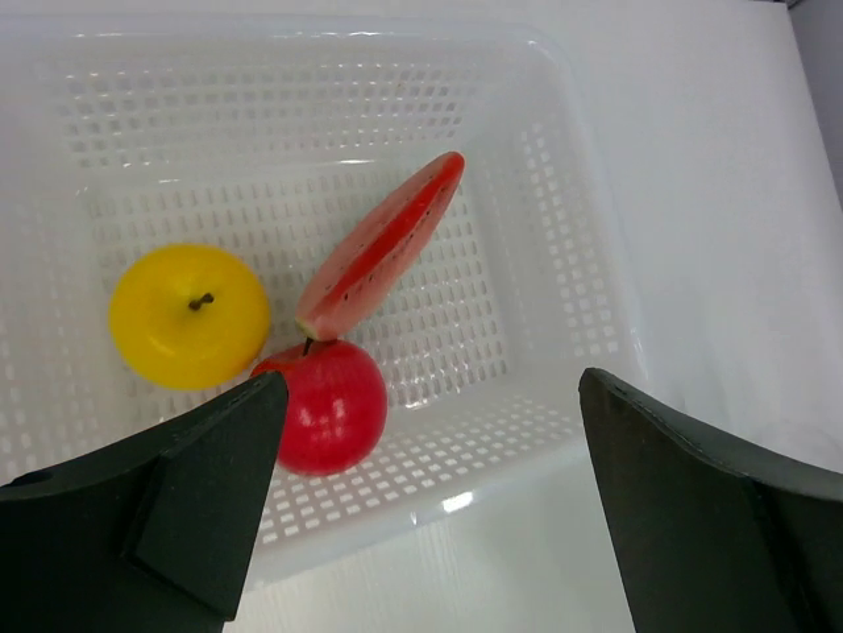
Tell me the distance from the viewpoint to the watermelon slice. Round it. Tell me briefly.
Around 29 centimetres.

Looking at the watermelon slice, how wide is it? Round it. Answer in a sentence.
I'd estimate 4 centimetres.

